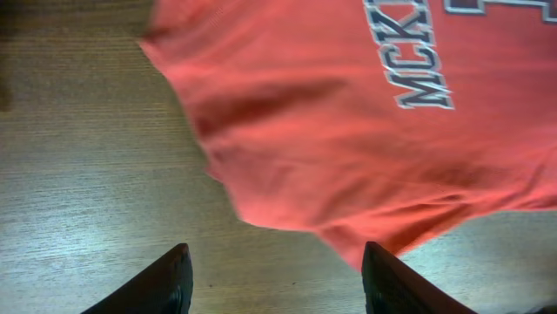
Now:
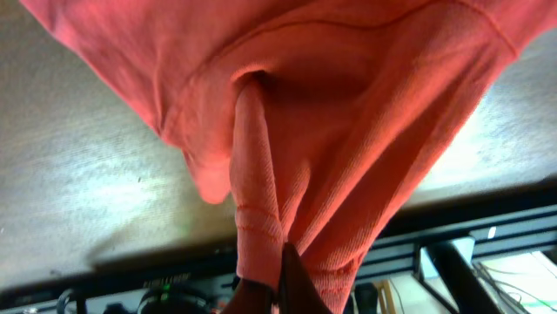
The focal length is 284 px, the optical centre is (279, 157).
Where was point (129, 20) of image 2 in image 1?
[261, 183]
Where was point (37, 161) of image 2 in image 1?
[133, 261]
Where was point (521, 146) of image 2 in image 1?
[488, 292]
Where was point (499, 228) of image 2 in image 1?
out of view
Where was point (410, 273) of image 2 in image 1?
out of view
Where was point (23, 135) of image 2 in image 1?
[134, 241]
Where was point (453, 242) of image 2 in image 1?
out of view
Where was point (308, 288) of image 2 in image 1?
on the gripper
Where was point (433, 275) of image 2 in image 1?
out of view
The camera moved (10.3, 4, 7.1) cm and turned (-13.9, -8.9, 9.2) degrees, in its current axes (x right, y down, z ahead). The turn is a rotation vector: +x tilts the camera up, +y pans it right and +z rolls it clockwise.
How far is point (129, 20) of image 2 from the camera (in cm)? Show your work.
In image 1: (261, 183)
Lens distortion: small
Corrected for the turn = (261, 183) rotated by (13.9, 8.9, -9.2) degrees = (304, 113)
Shift in x = 304 - 129 = 175 px
Pixels from centre = 304 - 279 = 25 px
Depth = (focal length × move right - pixels from centre × move ahead) / shift = (284 × 10.3 - 25 × 7.1) / 175 = (2925.2 - 177.5) / 175 = 2747.7 / 175 = 15.7 cm
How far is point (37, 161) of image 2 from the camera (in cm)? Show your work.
In image 1: (133, 261)
Lens distortion: small
Corrected for the turn = (133, 261) rotated by (13.9, 8.9, -9.2) degrees = (203, 200)
Shift in x = 203 - 37 = 166 px
Pixels from centre = 203 - 279 = -76 px
Depth = (focal length × move right - pixels from centre × move ahead) / shift = (284 × 10.3 - (-76) × 7.1) / 166 = (2925.2 - (-539.6)) / 166 = 3464.8 / 166 = 20.9 cm
